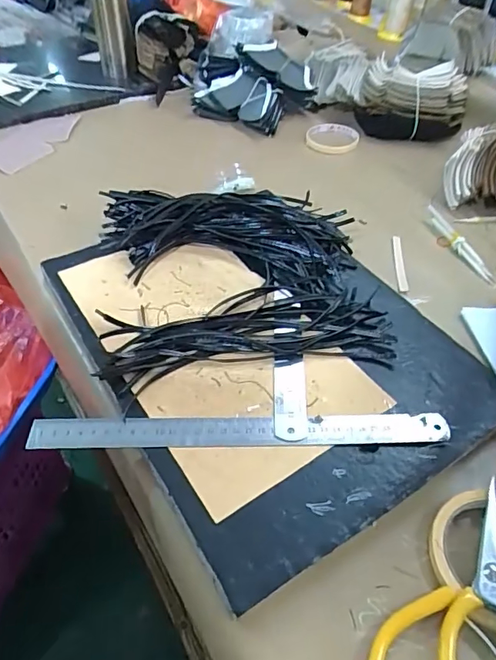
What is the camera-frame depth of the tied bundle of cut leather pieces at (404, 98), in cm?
80.2
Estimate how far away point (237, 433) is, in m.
0.38
